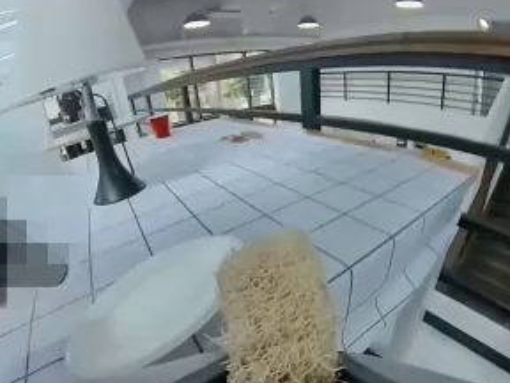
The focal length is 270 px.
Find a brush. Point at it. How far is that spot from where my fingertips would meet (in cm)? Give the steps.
Where the fingertips would meet: pixel (278, 351), depth ≈ 10.7 cm
Brush: pixel (278, 314), depth ≈ 9.5 cm
Ahead = object depth - fingertip depth = 9.5 - 10.7 = -1.2 cm
Right of the fingertips ≈ 0.1 cm
Down from the fingertips ≈ -2.0 cm
Total distance = √(ahead² + right² + down²) = √((-1.2)² + 0.1² + (-2.0)²) = 2.3 cm
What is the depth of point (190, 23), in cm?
427.3
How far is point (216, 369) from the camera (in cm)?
8.7
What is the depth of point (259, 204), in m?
0.344
